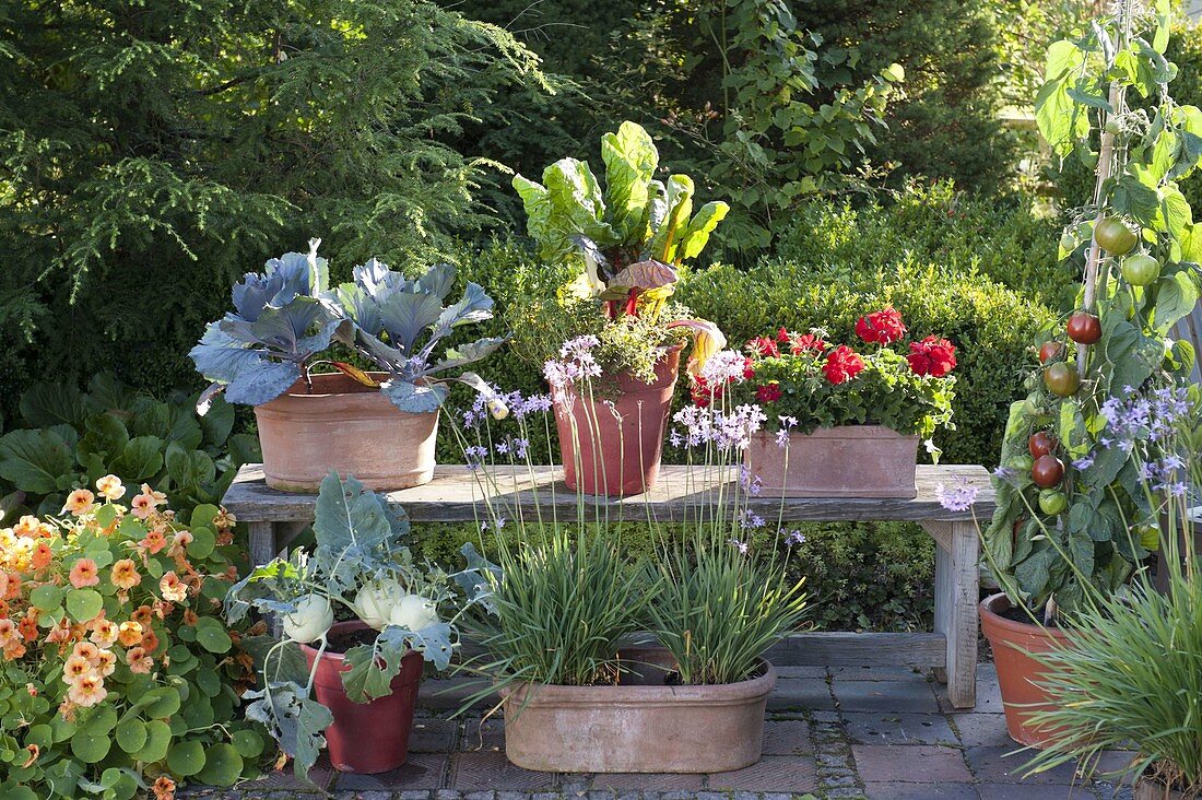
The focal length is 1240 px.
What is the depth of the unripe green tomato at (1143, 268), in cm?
298.9
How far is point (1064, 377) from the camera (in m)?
3.150
